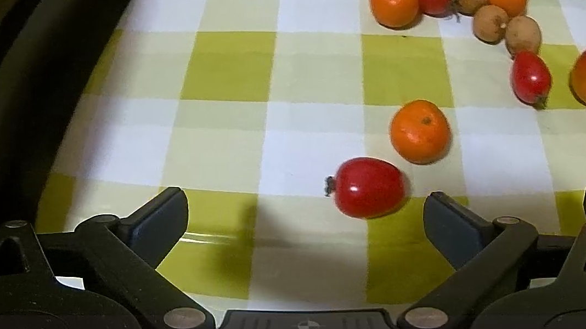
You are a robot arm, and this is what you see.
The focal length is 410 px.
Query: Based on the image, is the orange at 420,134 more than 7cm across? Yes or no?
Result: No.
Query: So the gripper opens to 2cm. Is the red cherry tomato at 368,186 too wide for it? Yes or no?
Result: Yes.
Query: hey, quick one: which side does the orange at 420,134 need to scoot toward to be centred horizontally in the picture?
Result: left
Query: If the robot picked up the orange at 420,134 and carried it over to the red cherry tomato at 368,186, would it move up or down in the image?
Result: down
